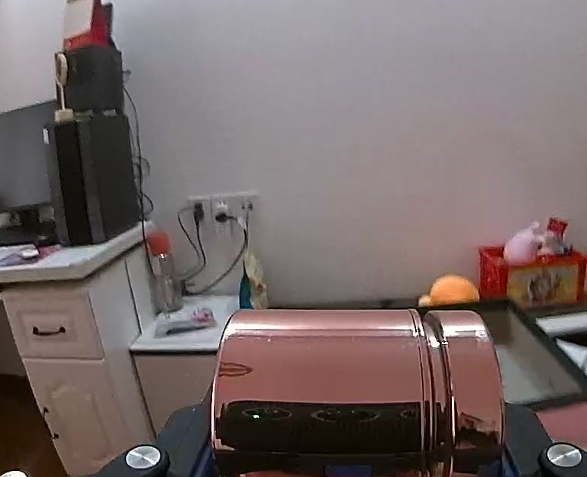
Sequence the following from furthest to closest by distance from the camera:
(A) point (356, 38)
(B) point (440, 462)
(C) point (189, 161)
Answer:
(C) point (189, 161) > (A) point (356, 38) > (B) point (440, 462)

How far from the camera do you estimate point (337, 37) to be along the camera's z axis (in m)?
1.422

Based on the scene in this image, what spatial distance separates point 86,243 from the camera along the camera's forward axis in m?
1.277

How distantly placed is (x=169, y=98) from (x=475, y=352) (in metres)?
1.573

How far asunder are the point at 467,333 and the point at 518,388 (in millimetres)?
412

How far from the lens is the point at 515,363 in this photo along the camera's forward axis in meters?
0.476

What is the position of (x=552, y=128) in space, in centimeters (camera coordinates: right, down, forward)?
(88.5, -38.7, 141.9)

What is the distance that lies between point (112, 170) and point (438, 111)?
104.3cm

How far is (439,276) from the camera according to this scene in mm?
1555

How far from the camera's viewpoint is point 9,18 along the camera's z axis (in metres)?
1.493

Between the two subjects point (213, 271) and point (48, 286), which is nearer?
point (48, 286)

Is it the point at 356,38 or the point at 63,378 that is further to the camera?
the point at 356,38

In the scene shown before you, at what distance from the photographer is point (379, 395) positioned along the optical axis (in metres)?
0.082

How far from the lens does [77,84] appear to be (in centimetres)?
123.3

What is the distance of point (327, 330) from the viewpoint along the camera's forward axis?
0.094 metres

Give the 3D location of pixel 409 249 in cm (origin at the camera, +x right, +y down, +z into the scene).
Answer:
(38.8, 3.6, 154.4)

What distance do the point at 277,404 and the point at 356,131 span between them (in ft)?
4.793
